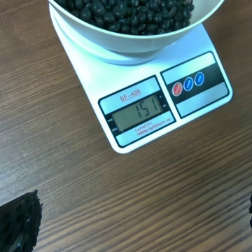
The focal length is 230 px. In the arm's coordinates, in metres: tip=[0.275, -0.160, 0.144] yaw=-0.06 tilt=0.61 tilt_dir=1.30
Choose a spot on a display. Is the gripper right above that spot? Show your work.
Display: pixel (138, 116)
Going straight down, the gripper lands at: (129, 176)
Offset right in the picture ~ 0.006 m
Offset up in the picture ~ 0.063 m
Picture right, in the arm's axes = (cos(yaw), sin(yaw)) = (cos(-0.06), sin(-0.06)) = (0.998, -0.060)
Picture up, in the arm's axes = (-sin(yaw), cos(yaw)) = (0.060, 0.998)
Move = offset right * picture right + offset up * picture up = 0.006 * (0.998, -0.060) + 0.063 * (0.060, 0.998) = (0.010, 0.063) m
Goal = tip + move = (0.275, -0.160) + (0.010, 0.063) = (0.285, -0.097) m
Length of the move = sqrt(0.010**2 + 0.063**2) = 0.064 m
Lined up (within 0.02 m)? 0.064 >= 0.02, so no
